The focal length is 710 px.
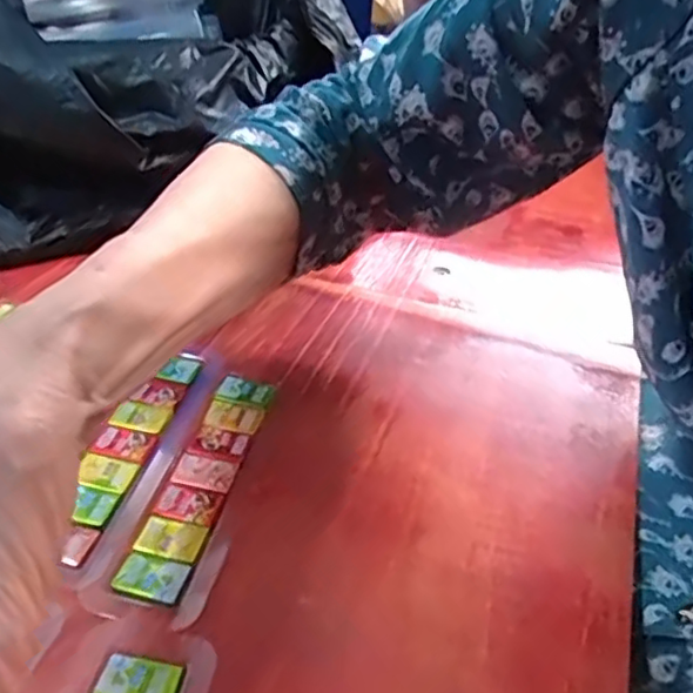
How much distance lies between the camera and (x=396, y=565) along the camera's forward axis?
27.7 cm

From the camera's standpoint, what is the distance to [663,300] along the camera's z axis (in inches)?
10.11

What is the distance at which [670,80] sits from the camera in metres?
0.233

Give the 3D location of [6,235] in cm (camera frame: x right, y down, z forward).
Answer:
(-19.8, -6.5, 41.4)

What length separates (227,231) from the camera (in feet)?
0.799

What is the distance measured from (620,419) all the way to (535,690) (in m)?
0.146

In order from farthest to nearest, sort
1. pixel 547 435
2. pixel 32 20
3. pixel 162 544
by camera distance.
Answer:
pixel 32 20, pixel 547 435, pixel 162 544

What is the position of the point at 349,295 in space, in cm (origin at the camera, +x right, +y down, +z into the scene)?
(0.2, -3.0, 41.4)

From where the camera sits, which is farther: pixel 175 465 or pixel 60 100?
pixel 60 100

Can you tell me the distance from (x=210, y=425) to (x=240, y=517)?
4.9 centimetres

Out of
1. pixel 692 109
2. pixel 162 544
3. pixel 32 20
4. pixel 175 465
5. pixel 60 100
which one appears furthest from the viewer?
pixel 32 20

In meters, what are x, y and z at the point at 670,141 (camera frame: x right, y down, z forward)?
(0.110, -0.070, 0.242)

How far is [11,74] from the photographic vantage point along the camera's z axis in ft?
1.227

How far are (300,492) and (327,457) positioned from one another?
0.94 inches

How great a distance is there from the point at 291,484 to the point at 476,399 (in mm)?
106

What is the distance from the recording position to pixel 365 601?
264 millimetres

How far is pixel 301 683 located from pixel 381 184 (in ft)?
0.718

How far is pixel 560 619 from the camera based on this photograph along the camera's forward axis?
262 millimetres

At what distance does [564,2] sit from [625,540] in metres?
0.205

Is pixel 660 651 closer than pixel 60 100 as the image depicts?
Yes

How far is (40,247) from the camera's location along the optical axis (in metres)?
0.417

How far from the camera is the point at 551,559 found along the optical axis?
28.1cm

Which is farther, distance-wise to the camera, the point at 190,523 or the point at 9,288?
the point at 9,288
